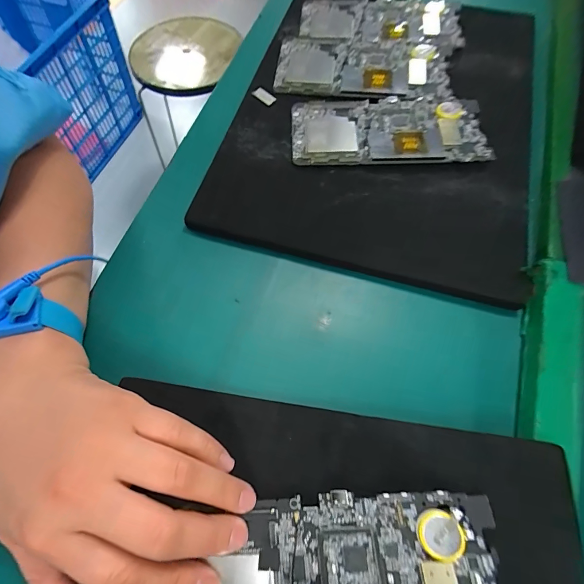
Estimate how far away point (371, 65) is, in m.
0.312
